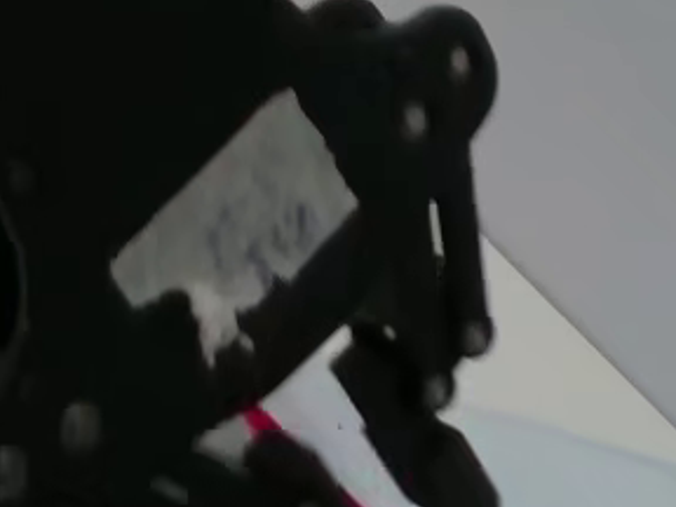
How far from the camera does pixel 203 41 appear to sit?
0.488 ft

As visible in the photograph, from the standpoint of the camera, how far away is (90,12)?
141mm

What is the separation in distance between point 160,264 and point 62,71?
24 mm

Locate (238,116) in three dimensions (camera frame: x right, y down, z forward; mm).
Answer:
(-11, -15, 154)

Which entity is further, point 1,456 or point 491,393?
point 491,393

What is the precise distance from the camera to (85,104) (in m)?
0.143

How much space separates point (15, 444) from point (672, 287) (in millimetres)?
390

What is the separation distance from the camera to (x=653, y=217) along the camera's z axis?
50.6cm

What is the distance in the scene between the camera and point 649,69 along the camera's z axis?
1.639ft

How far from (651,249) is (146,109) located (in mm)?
385

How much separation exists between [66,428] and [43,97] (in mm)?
34

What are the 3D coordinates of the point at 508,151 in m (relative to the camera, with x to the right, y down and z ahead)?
(0.066, -0.040, 0.554)

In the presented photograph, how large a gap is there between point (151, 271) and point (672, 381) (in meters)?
0.385

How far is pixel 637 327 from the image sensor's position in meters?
0.517

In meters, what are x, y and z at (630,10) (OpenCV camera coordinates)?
(0.103, -0.085, 0.503)

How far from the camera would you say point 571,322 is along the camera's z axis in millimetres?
538

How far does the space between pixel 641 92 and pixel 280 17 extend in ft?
1.210

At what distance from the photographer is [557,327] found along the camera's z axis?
1.743 feet

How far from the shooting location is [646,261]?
511mm
